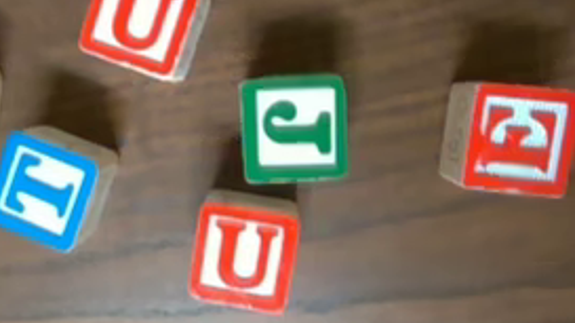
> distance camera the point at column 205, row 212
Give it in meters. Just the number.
0.206
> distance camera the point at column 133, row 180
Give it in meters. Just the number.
0.234
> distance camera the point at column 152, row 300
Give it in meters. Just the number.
0.239
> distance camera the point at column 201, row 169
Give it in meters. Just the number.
0.235
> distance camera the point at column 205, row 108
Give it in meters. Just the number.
0.232
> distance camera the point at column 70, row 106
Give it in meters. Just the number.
0.231
